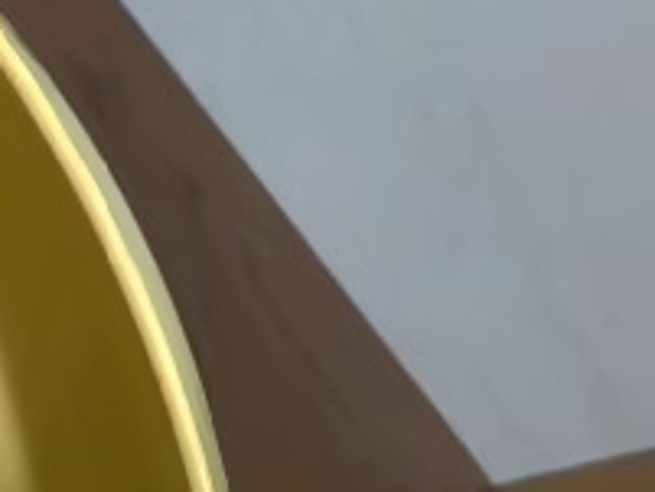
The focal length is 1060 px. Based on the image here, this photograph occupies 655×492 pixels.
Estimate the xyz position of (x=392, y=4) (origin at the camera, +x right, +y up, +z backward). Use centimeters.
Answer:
(3.7, 14.3, -63.4)

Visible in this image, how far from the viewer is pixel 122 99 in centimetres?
59.5

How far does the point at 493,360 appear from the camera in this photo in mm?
859

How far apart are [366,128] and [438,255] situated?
0.426 feet

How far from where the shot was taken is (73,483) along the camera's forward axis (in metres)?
0.104

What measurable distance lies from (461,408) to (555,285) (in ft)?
0.510

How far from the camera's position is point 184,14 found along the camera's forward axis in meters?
0.634

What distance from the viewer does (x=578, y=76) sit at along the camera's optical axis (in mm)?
674

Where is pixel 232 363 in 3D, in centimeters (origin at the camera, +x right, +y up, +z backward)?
(-5.6, -6.8, -61.3)

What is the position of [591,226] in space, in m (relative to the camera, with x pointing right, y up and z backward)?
(0.181, 0.014, -0.763)

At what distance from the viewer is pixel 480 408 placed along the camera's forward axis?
0.901 metres

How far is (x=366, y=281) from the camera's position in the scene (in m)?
0.801

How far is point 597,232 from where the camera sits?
76.8 cm

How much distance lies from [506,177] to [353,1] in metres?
0.174

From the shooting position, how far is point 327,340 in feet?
2.450
